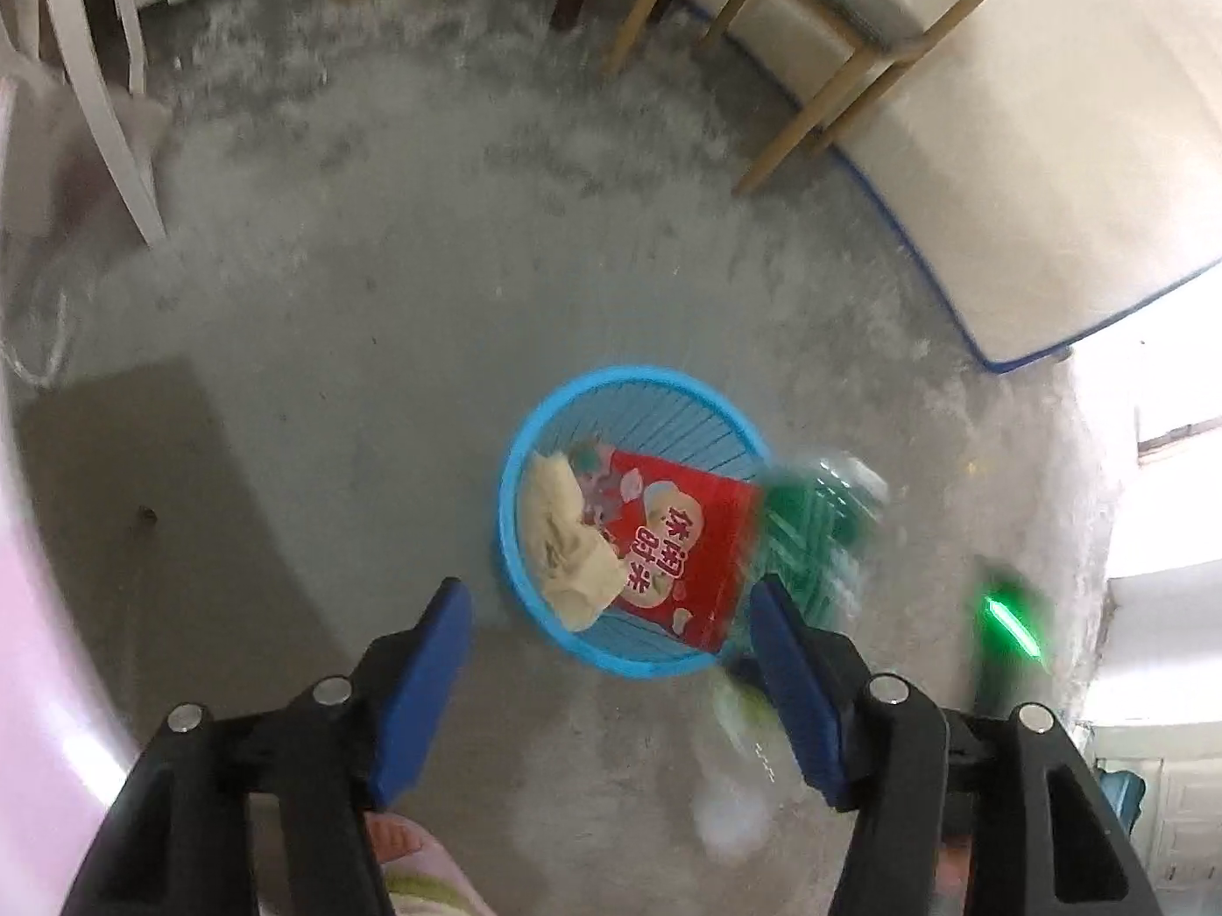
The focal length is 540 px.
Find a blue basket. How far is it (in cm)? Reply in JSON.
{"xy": [655, 412], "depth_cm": 50.5}
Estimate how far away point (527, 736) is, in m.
0.54
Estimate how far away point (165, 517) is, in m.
0.45
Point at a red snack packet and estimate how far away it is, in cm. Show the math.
Position in the image: (680, 525)
Edge pixels: (631, 613), (672, 462)
Size in pixels = √((672 − 631)² + (613 − 462)²) = 156 px
Actual size ≈ 14.2 cm
Distance from the camera = focal length × actual size / size in pixels = 540 × 14.2 / 156 = 49.2 cm
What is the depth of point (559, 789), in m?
0.54
